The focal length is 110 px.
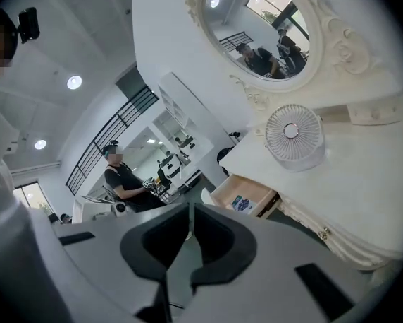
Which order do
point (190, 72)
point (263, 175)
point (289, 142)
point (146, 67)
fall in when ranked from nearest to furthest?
point (289, 142), point (263, 175), point (190, 72), point (146, 67)

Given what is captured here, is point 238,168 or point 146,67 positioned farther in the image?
point 146,67

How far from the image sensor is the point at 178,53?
2.271ft

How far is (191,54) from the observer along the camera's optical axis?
1.981 ft

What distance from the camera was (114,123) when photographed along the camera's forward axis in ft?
10.748

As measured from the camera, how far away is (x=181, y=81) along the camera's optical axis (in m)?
1.171

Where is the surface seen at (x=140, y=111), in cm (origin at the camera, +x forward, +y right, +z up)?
(344.2, -232.3, 187.4)

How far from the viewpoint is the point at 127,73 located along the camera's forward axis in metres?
3.024

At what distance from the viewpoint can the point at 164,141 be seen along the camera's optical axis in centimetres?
366.0

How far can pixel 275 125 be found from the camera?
9.84 inches

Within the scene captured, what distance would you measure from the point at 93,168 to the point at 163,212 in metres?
5.694

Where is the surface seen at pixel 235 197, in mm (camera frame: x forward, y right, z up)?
(586, 194, -204)

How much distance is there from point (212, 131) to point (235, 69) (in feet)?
2.858

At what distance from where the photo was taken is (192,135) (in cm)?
218.0

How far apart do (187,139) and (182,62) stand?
90.34 inches

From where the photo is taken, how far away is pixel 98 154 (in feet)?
10.935

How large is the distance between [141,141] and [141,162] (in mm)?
901

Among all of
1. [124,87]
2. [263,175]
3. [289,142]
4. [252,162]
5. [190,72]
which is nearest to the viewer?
[289,142]

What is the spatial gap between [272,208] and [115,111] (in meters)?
5.134

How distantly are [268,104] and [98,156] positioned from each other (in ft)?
18.010

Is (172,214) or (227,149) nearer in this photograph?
(172,214)

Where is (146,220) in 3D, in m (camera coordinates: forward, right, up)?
(0.071, -0.041, -0.046)

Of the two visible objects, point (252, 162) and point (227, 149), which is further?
point (227, 149)
